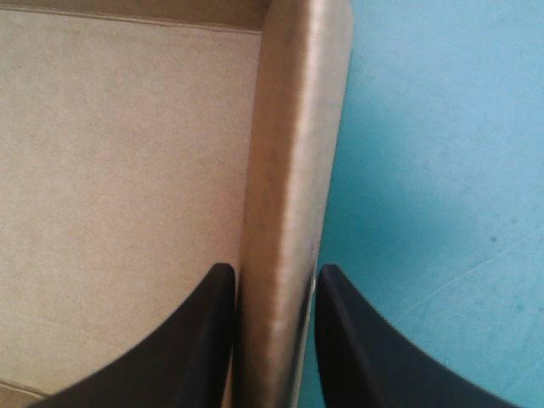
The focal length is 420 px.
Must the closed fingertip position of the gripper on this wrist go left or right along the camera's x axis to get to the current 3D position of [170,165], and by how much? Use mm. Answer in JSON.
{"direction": "left", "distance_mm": 40}

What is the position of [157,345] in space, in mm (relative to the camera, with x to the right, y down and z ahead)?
(-21, 29, 77)

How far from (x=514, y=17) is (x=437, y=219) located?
0.239 ft

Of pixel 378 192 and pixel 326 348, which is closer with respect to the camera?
pixel 326 348

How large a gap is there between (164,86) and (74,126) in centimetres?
4.0

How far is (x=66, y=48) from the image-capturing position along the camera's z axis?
0.161 meters

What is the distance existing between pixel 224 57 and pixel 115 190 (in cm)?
6.7

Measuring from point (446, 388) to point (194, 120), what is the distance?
120mm

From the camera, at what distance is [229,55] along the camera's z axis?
15.1 cm

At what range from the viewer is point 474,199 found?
15.1 centimetres

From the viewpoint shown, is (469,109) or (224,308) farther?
(469,109)

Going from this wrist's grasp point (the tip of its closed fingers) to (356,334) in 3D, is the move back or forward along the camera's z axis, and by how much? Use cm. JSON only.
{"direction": "back", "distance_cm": 4.0}

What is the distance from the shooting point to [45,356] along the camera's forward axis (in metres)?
0.180

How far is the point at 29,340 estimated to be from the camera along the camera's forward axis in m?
0.180

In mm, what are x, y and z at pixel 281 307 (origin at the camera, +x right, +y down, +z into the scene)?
(3, 29, 101)

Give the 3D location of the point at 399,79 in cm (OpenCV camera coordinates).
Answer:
(4.6, -3.7, 15.1)

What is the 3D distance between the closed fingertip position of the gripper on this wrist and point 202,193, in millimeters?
54

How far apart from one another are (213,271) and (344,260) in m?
0.067

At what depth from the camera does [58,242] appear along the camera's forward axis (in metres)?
0.172

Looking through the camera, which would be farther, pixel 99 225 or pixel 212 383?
pixel 99 225

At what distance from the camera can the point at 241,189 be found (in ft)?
0.514

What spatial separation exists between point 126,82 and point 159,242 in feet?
0.204

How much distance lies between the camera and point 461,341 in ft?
0.518

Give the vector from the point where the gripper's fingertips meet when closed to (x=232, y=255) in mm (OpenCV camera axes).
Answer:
(-16, -5, 38)

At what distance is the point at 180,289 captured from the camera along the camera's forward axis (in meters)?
0.165
